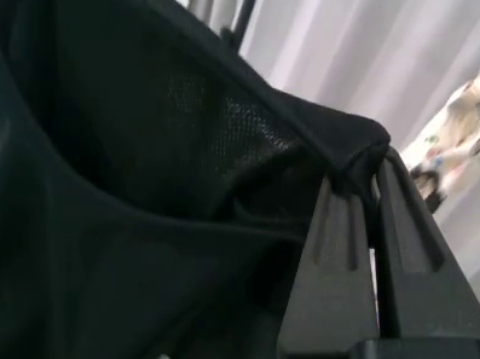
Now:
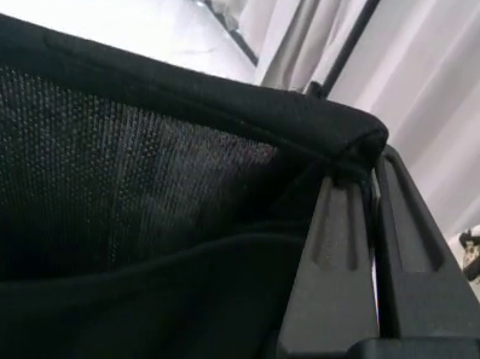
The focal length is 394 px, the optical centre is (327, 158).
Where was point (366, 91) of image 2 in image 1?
[290, 37]
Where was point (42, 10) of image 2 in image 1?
out of view
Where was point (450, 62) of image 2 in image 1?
out of view
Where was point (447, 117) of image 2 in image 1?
[374, 53]
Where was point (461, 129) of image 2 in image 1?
[388, 64]
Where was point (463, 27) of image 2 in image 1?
out of view
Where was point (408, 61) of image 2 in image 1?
out of view
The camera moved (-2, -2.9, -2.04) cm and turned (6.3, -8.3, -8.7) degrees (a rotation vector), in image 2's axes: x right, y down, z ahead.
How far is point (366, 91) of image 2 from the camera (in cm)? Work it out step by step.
Match in image 1: (290, 37)
Lens distortion: small
Without the rotation = (290, 37) rotated by (-6.3, 8.3, 8.7) degrees = (362, 83)
Parallax in y = 83 - 91 = -8 px, too small to triangulate
Estimated depth: about 165.3 cm
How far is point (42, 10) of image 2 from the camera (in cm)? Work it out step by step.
Match in image 1: out of view, so can't triangulate
Estimated depth: about 181.8 cm
